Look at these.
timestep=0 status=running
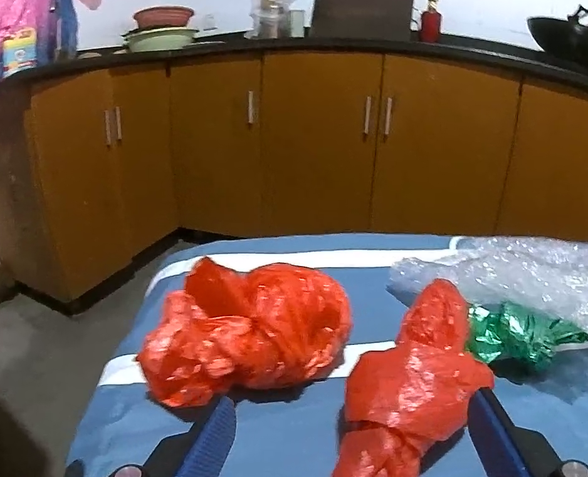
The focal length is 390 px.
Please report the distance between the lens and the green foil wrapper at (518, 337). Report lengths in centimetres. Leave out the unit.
19.2

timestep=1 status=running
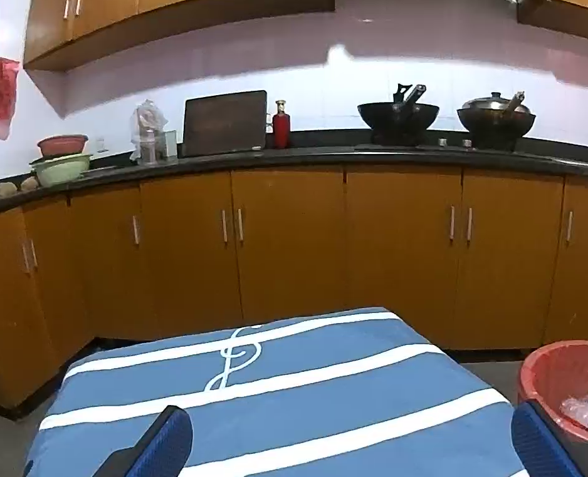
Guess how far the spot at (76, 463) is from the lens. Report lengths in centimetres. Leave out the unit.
31.5

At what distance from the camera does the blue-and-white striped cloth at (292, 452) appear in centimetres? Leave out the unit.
33.7

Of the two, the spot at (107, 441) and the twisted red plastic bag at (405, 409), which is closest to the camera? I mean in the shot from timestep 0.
twisted red plastic bag at (405, 409)

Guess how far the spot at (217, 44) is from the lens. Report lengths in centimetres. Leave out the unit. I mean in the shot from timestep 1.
175.6

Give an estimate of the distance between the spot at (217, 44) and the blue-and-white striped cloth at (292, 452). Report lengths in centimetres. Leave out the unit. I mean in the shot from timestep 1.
189.7

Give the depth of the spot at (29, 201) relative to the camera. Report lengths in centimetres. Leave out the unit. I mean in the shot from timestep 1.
122.2

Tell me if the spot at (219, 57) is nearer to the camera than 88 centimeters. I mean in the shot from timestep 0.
No

